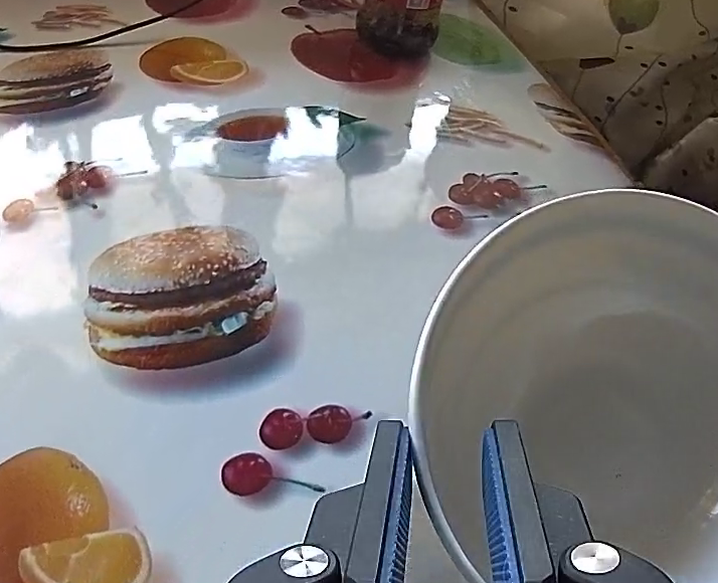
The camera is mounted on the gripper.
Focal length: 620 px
In terms of distance to the camera, between the point at x=507, y=358 and the point at x=274, y=238 the larger belongs to the point at x=274, y=238.
The point at x=555, y=511 lies at roughly 3.5 inches from the camera.
From the camera's viewpoint, the farther of the point at x=107, y=94 and the point at x=272, y=467 is the point at x=107, y=94.
Depth-wise, of the point at x=157, y=548 and the point at x=77, y=235, the nearer is the point at x=157, y=548.
The point at x=274, y=238 lies at a distance from the point at x=107, y=94 of about 6.8 inches.
A string stretched from the point at x=272, y=467 to the point at x=507, y=358 would measure 5.3 inches.
The straight-line distance between the point at x=555, y=511 and the point at x=77, y=235 is 11.2 inches.
